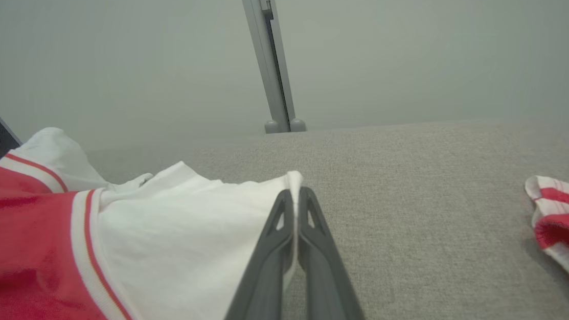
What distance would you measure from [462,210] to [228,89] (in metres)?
0.60

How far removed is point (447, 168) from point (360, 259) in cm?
12.6

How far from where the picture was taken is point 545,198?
0.522 feet

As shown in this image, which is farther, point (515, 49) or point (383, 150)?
point (515, 49)

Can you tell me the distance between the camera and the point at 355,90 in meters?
0.59

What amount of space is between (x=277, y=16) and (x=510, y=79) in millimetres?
507

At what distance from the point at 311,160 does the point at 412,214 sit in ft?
0.38

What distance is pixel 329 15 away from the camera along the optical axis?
20.39 inches

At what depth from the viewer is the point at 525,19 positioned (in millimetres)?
447

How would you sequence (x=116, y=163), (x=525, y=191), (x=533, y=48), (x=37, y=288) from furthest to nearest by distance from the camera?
(x=533, y=48) → (x=116, y=163) → (x=525, y=191) → (x=37, y=288)

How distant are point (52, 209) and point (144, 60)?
63.0cm

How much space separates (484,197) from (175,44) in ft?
2.22

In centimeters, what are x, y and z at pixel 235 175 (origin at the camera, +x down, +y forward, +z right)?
(1.6, 26.3, -5.2)

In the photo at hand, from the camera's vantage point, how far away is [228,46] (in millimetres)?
600

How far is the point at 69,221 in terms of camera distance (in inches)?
5.42

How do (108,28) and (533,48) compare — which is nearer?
(533,48)

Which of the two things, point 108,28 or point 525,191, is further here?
point 108,28

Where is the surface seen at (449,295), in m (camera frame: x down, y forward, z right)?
(0.074, 0.129, 0.090)

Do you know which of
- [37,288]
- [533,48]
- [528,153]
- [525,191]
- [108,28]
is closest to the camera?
[37,288]

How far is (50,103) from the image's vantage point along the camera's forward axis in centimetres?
79.9

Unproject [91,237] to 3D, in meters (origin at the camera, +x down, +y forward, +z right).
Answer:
(0.041, 0.132, -0.103)

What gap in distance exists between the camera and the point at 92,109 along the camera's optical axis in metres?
0.78

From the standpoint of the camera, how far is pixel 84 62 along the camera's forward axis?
0.69 meters
